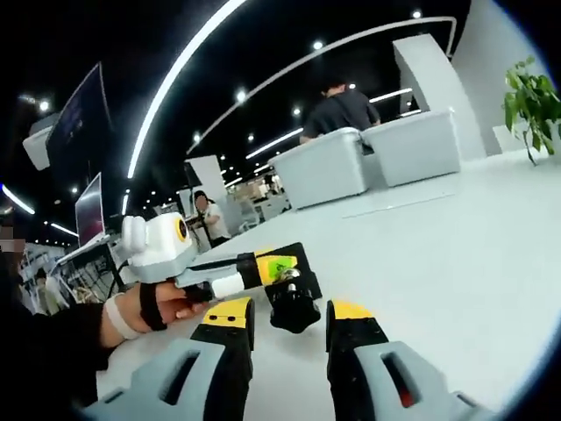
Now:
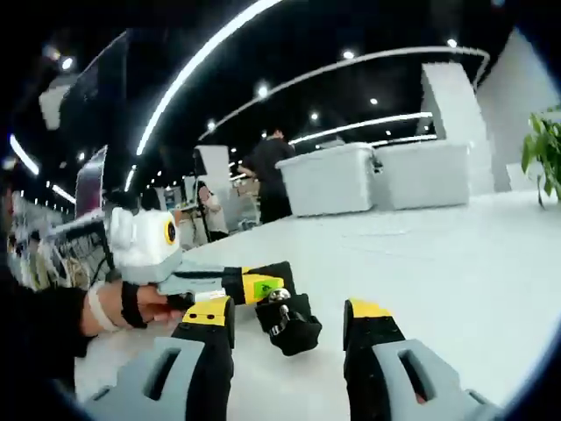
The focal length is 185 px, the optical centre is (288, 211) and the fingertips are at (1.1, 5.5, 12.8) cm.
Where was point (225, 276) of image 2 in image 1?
[240, 262]
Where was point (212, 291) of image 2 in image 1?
[228, 276]
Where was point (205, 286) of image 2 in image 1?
[221, 273]
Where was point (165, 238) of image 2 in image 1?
[177, 234]
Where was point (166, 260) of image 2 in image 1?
[181, 255]
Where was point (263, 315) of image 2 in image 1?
[273, 294]
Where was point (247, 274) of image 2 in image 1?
[261, 256]
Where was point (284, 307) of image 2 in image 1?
[292, 286]
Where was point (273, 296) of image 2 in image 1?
[285, 276]
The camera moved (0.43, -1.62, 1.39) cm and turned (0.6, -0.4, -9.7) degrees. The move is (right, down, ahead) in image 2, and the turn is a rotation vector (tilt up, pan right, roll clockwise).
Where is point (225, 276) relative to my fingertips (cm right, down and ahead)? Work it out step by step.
Match in image 1: (240, 262)
Lens distortion: too large to triangulate
Depth ≈ 18.4 cm
Right of the camera ≈ -6.9 cm
Down from the camera ≈ 7.1 cm
Offset = (right, down, depth) - fingertips = (-6.9, 7.1, 18.4) - (1.1, 5.5, 12.8) = (-8.0, 1.6, 5.6) cm
Would closing now pinch that exact spot? no
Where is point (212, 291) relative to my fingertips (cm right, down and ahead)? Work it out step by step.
Match in image 1: (228, 276)
Lens distortion: too large to triangulate
Depth ≈ 15.2 cm
Right of the camera ≈ -7.2 cm
Down from the camera ≈ 7.6 cm
Offset = (right, down, depth) - fingertips = (-7.2, 7.6, 15.2) - (1.1, 5.5, 12.8) = (-8.3, 2.1, 2.4) cm
Would closing now pinch that exact spot? no
